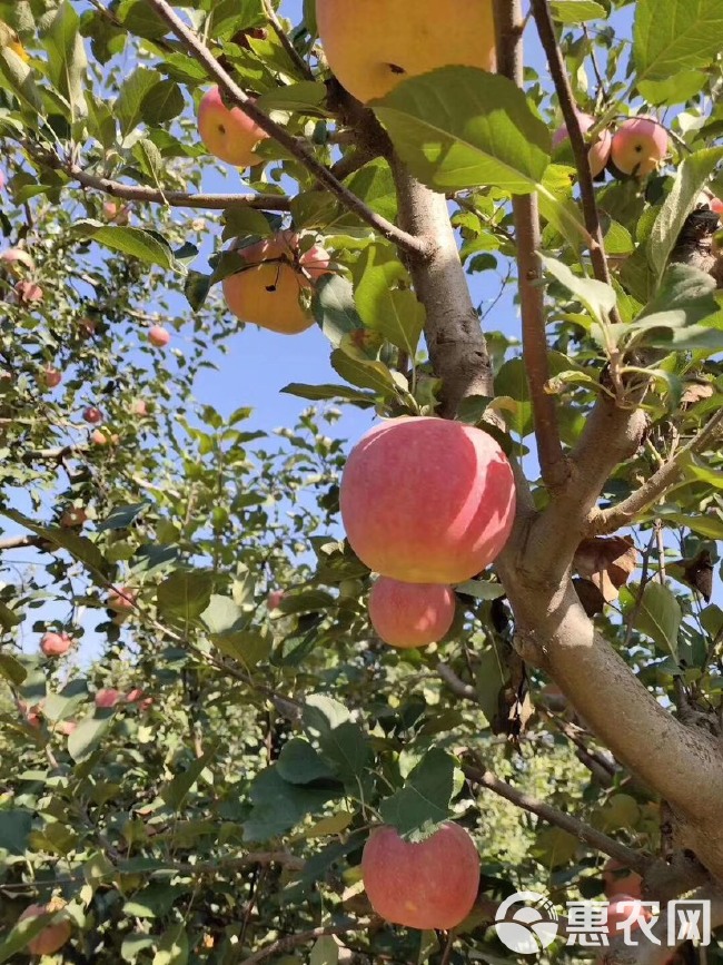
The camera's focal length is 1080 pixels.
Query: How far off is the green leaf at [465, 131] from whoever took this picture? Roughly is fine. Tell me briefly.
Result: 43 cm from the camera.
Query: What is the distance between the camera and the large ripe apple at [426, 499]? Roughly is fine. Tell me briefly.
Result: Depth: 53 cm.
Query: Let me know the depth of the small apple below large apple at [422, 877]. Roughly is fine. Tell me briefly.
Result: Around 70 cm.
Query: is the small apple below large apple at [422, 877] over 3 cm wide
(Y/N)
Result: Y
Query: The large ripe apple at [426, 499] width? Roughly is fine. Tell me briefly.
Result: Looks like 8 cm.
